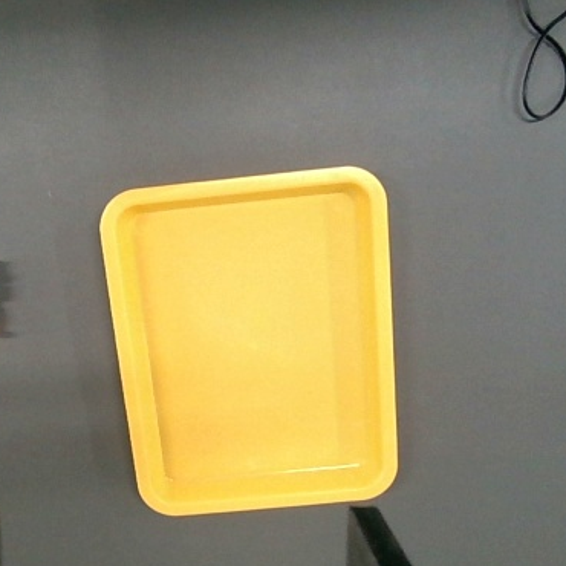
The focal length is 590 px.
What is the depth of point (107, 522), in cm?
65.2
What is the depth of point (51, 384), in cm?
62.1
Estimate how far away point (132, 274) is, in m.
0.58
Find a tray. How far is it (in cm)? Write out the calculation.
Position in the image: (250, 282)
Edge pixels: (239, 179), (272, 506)
Size in pixels = √((272 - 239)² + (506 - 179)²) = 329 px
Actual size ≈ 33.2 cm
Depth = focal length × actual size / size in pixels = 590 × 33.2 / 329 = 59.5 cm
